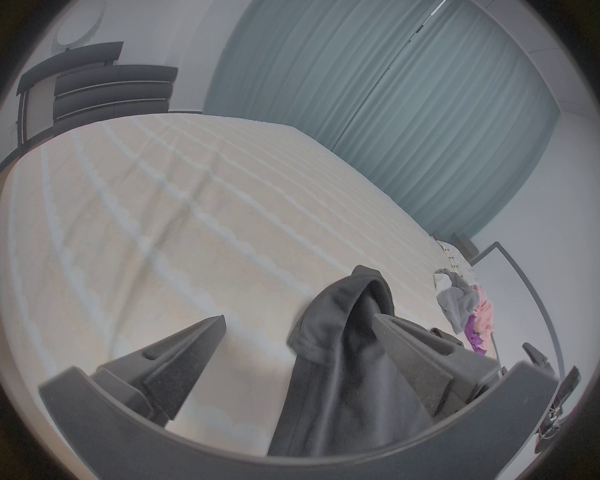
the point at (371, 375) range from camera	4 inches
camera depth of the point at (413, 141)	40 inches
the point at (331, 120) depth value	46 inches
